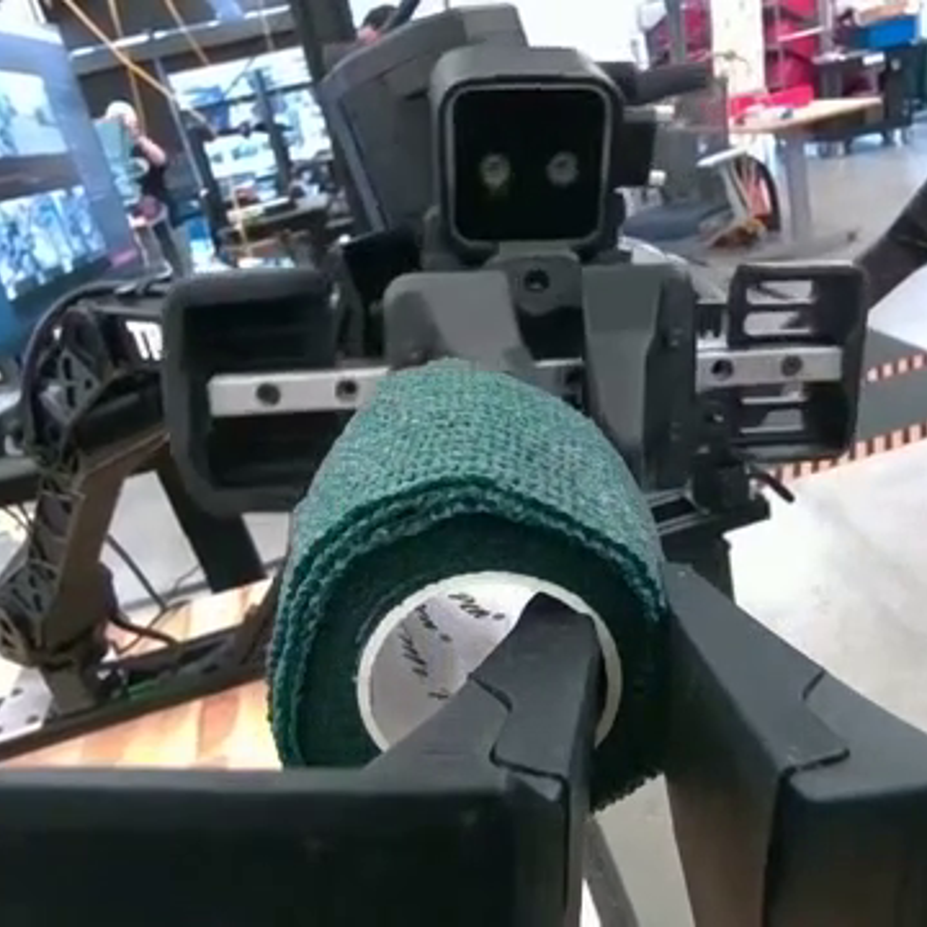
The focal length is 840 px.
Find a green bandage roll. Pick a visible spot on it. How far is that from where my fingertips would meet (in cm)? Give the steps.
Where the fingertips would meet: pixel (625, 617), depth ≈ 11.0 cm
Green bandage roll: pixel (475, 511), depth ≈ 9.3 cm
Ahead = object depth - fingertip depth = 9.3 - 11.0 = -1.7 cm
Right of the fingertips ≈ -1.8 cm
Down from the fingertips ≈ -1.5 cm
Total distance = √(ahead² + right² + down²) = √((-1.7)² + (-1.8)² + (-1.5)²) = 2.9 cm
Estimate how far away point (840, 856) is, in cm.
5.3
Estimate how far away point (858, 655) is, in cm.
181.1
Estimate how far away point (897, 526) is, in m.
2.211
